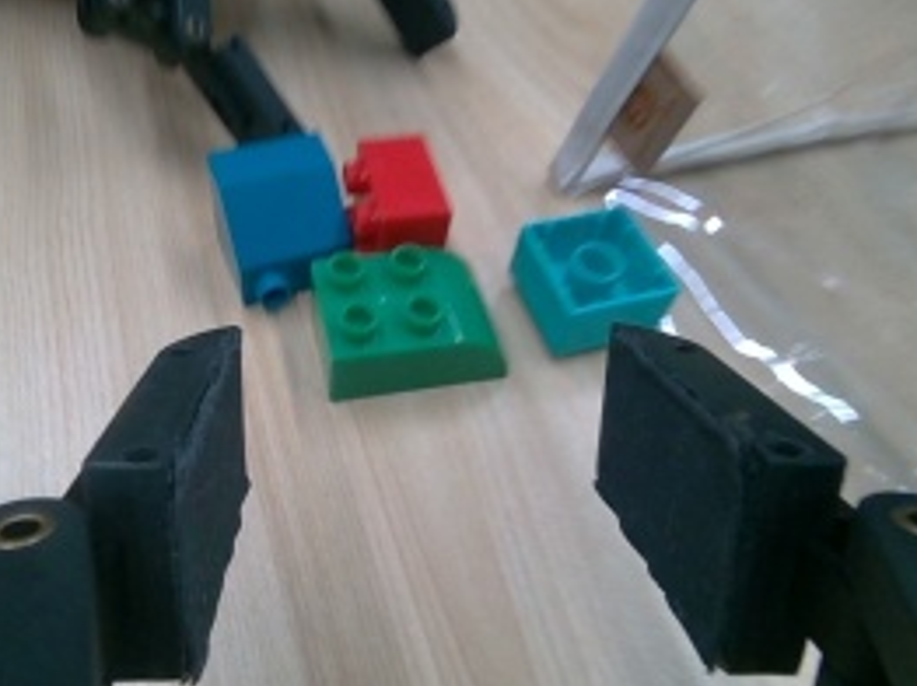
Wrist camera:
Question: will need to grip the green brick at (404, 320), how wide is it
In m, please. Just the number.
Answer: 0.041

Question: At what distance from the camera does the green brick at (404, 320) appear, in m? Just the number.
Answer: 0.185

